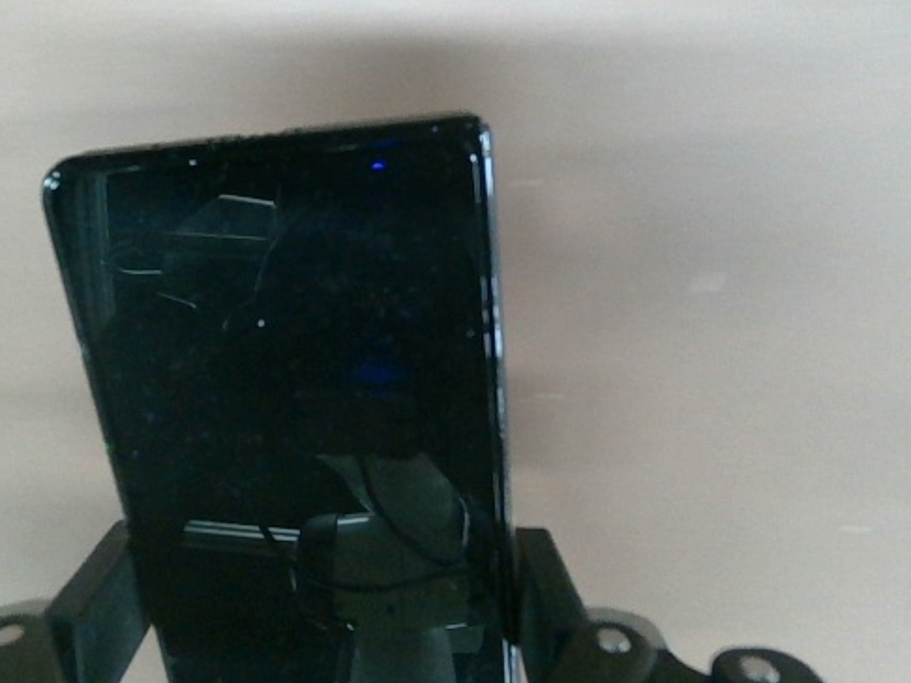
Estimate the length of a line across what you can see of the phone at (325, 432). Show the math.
Real size ≈ 7.0 cm
Opposite edges: (107, 446), (502, 422)
Size in pixels = √((502 − 107)² + (446 − 422)²) = 396 px
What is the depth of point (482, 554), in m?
0.131
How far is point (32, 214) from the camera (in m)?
0.194
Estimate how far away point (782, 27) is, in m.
0.172
